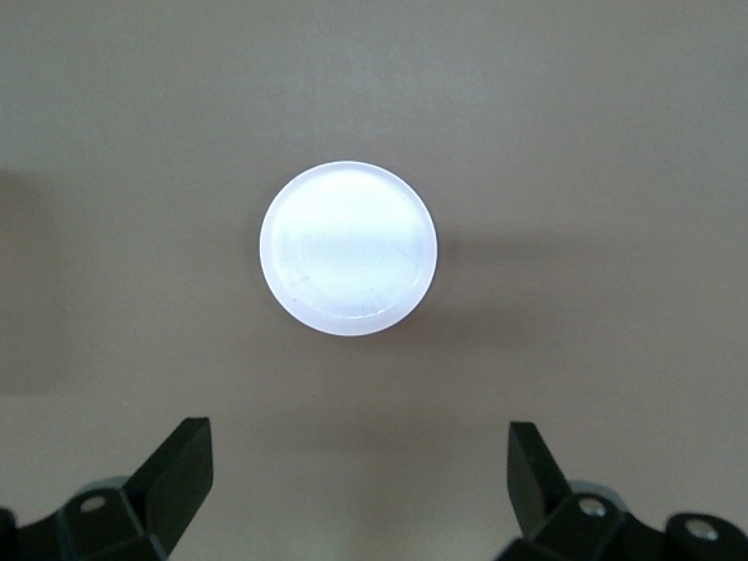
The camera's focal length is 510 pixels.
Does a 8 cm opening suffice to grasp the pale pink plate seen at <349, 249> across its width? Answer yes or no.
no
